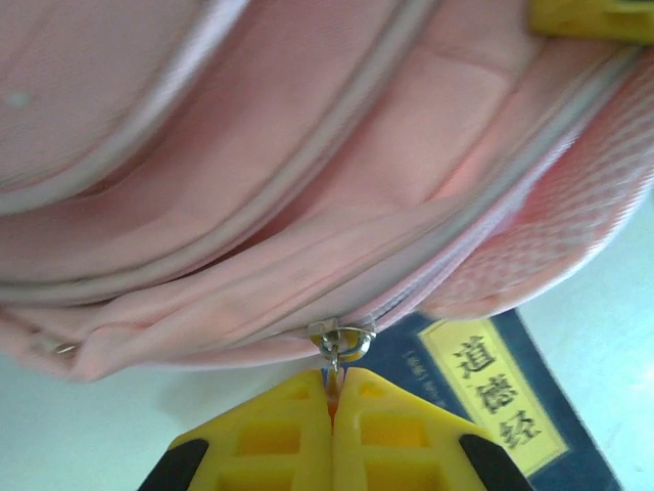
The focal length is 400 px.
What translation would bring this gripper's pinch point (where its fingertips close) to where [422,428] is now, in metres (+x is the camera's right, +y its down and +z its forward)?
(0.015, -0.004, -0.026)

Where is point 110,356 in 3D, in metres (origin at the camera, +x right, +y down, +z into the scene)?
(-0.064, 0.033, 0.118)

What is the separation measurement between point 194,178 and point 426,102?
73 millimetres

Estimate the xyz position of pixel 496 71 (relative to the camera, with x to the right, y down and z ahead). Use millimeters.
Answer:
(49, -50, 115)

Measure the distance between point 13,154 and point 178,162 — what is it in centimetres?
4.3

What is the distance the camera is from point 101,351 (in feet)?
0.390

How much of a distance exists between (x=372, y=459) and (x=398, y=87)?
0.330 ft

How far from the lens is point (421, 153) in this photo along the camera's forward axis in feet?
0.381

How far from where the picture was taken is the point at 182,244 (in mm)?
122

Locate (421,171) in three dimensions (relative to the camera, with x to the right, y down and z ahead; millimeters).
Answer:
(27, -21, 115)

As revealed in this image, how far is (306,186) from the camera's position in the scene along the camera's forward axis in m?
0.120

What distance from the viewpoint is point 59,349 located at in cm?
12.6

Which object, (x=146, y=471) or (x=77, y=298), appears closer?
(x=77, y=298)

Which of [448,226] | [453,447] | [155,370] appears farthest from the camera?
[155,370]

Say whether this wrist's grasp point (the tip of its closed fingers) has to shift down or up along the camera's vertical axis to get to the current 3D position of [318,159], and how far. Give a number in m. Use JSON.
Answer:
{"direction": "up", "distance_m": 0.059}

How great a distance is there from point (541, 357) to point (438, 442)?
15.1cm

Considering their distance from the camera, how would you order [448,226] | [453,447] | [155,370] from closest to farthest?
[453,447]
[448,226]
[155,370]

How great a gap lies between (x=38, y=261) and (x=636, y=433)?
29.5 cm

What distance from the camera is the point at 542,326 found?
204 millimetres

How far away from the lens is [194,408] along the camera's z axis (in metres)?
0.169

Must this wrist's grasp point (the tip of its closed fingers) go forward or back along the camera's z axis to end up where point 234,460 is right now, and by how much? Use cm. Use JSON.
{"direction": "back", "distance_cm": 3.5}

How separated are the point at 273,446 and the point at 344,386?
0.060ft

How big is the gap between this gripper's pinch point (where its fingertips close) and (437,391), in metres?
0.106

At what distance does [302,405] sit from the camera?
75mm

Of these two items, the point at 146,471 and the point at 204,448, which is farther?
the point at 146,471

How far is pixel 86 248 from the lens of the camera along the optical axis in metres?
0.124
